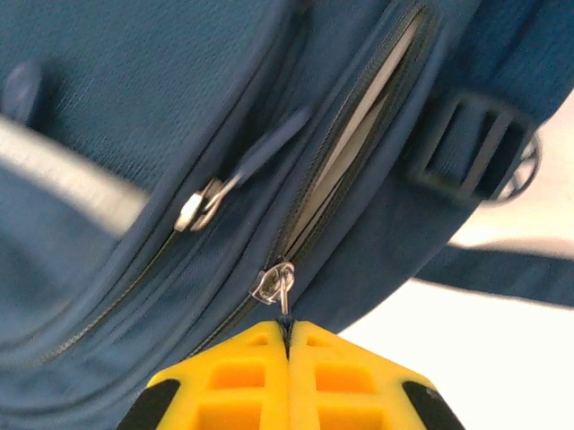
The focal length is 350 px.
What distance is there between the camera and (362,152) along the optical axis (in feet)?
0.403

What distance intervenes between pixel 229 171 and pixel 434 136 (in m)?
0.076

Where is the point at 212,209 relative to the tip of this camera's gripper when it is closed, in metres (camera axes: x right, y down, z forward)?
(-0.026, -0.036, 0.027)

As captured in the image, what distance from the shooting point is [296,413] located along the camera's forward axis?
0.179 ft

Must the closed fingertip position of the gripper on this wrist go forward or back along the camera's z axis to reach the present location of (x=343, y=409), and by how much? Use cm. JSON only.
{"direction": "back", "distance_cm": 3.5}

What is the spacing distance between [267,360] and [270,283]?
0.162 feet

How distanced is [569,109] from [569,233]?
0.061m

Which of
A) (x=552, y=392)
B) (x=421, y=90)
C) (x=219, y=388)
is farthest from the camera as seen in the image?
(x=552, y=392)

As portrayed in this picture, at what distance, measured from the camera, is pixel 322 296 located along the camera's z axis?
5.89 inches

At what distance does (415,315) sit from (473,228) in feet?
0.174

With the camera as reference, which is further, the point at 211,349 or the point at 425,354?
the point at 425,354

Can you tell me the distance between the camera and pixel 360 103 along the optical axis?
11.5 centimetres

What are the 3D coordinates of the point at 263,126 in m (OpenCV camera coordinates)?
(-0.008, -0.031, 0.123)

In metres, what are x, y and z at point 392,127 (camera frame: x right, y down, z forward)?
(0.037, -0.030, 0.121)

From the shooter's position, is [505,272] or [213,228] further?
[505,272]

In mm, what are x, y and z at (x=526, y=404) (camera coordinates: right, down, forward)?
(116, 91, 168)

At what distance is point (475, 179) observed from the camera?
132mm

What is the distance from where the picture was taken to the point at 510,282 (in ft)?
0.562

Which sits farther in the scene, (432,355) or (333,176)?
(432,355)

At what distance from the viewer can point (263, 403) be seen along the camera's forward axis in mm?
57

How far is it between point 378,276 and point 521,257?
0.079 m

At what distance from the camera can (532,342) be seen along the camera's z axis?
6.67 inches

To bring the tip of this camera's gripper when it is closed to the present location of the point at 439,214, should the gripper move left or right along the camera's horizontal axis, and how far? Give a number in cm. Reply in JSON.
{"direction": "right", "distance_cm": 6.2}

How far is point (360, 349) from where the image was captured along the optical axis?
0.075 meters

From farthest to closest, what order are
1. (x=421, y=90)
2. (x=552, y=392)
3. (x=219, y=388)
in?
1. (x=552, y=392)
2. (x=421, y=90)
3. (x=219, y=388)

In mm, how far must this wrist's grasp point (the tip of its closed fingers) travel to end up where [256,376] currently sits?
23
